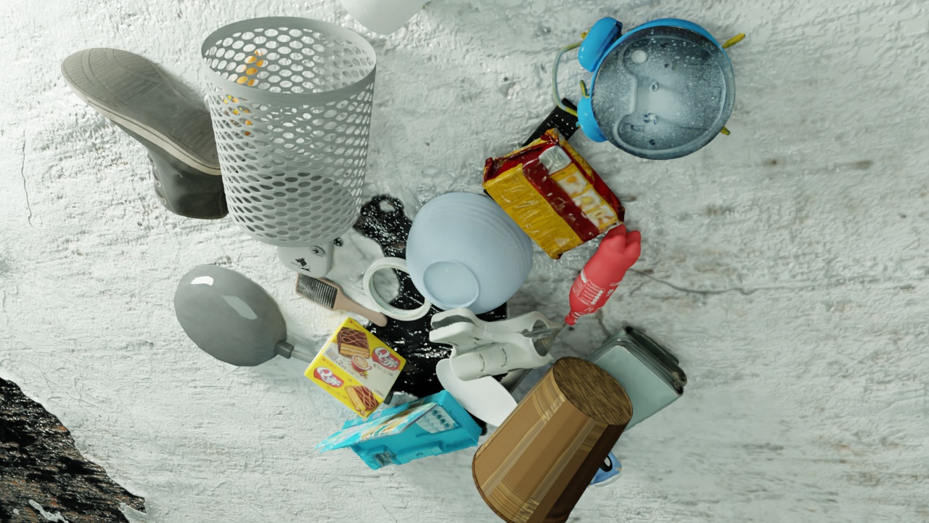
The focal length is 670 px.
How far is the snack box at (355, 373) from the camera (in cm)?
90.7
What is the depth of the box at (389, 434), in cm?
96.8
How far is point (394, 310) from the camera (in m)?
0.840
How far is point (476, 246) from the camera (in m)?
0.714
